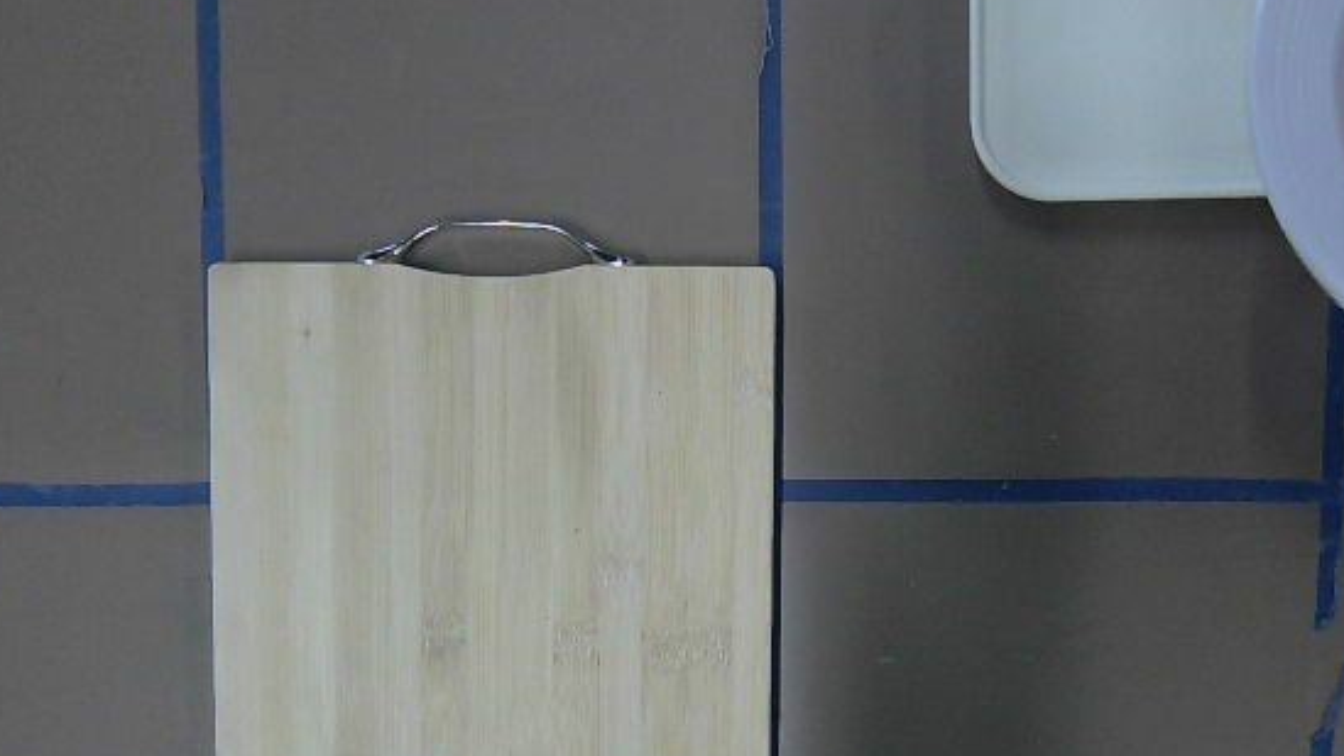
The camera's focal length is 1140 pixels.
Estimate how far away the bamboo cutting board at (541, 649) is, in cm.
49.9
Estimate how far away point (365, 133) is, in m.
0.487
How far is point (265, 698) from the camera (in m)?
0.497
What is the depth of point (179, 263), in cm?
49.4
